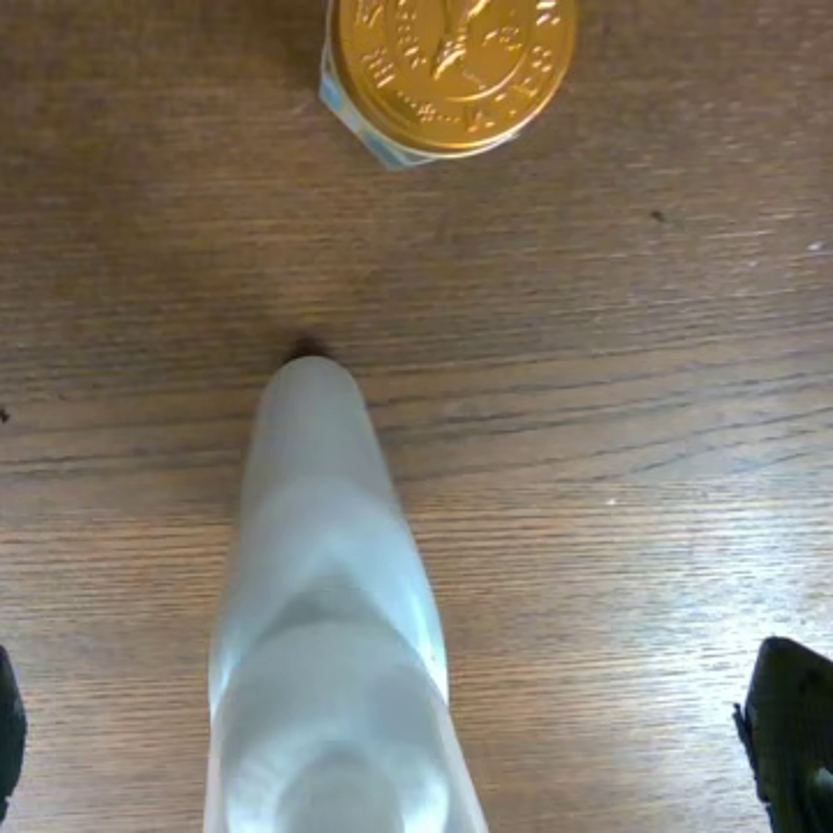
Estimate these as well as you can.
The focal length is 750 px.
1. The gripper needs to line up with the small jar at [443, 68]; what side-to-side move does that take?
1 centimetre right.
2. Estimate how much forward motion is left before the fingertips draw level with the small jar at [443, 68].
6 centimetres.
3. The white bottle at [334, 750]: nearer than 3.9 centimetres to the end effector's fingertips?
Yes.
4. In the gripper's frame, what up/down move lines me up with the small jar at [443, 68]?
It's 7 centimetres up in the gripper's frame.
